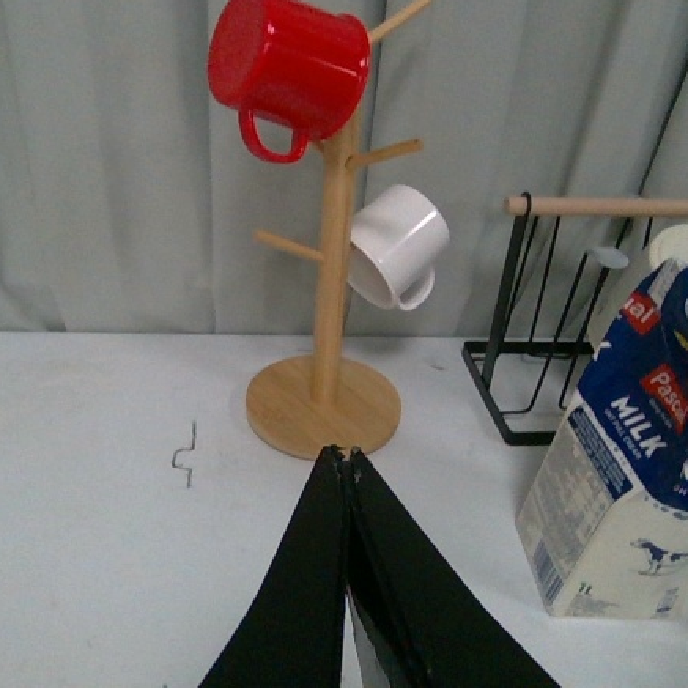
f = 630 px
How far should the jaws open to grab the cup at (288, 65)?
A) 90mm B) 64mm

A)

